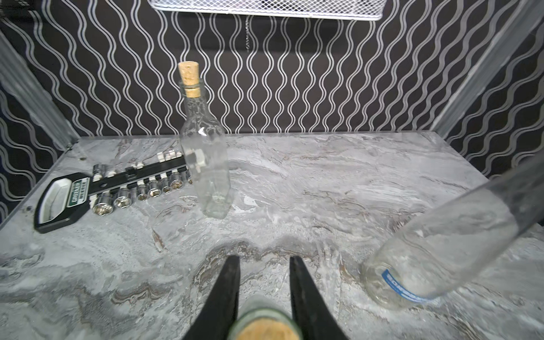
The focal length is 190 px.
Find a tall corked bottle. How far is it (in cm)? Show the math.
Location: (203, 132)
Edges: (181, 143), (223, 136)
Span in the image = √((223 - 181)² + (143 - 136)²) = 43 px
Actual span ≈ 6.0 cm
Depth = focal length · actual span / span in the image = 190 · 6.0 / 43 = 26.5 cm
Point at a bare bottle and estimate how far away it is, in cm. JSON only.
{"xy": [441, 249], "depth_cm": 20.2}
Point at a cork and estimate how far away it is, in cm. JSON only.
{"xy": [187, 67], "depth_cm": 21.8}
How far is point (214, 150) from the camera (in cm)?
28.4
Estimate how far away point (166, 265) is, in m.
0.33
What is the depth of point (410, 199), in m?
0.46
